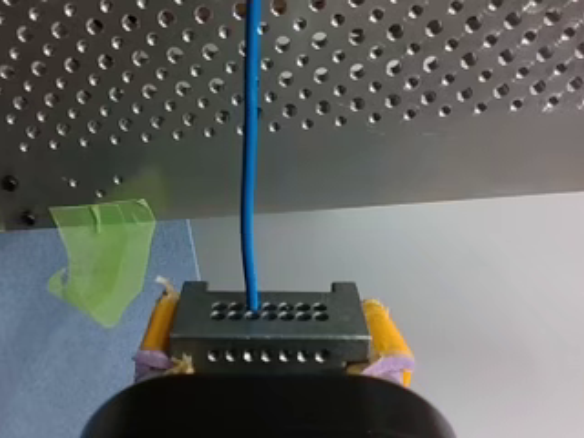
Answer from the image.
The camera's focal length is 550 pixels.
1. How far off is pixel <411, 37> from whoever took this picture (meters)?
0.303m.
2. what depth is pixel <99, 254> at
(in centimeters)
39.6cm.
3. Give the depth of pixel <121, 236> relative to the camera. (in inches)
15.3in.
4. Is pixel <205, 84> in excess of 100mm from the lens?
Yes.
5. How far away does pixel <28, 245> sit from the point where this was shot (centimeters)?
46.4cm.
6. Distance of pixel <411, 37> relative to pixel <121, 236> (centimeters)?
23.3cm.
